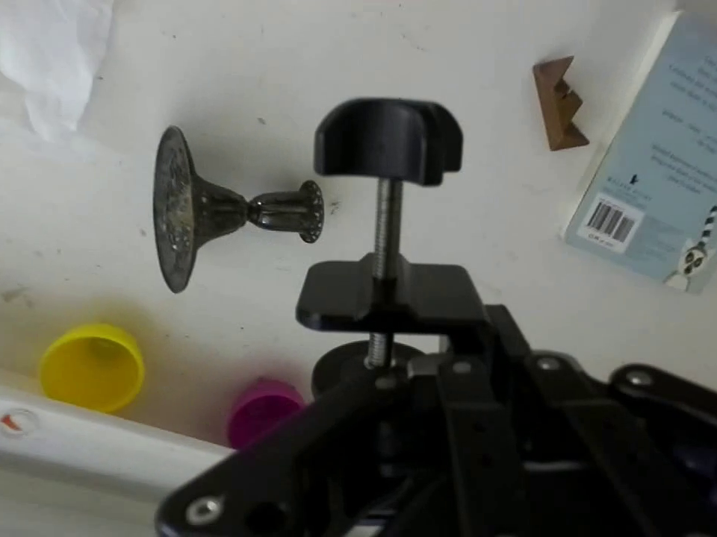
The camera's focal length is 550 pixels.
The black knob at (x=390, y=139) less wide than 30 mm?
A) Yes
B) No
A
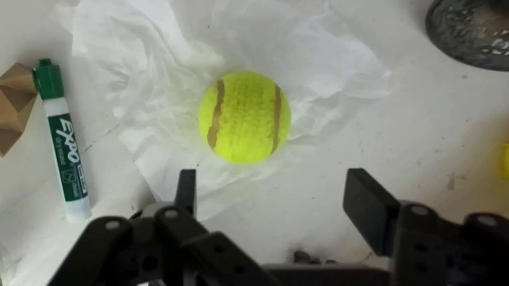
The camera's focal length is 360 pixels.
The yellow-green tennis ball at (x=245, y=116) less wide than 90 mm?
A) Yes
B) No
A
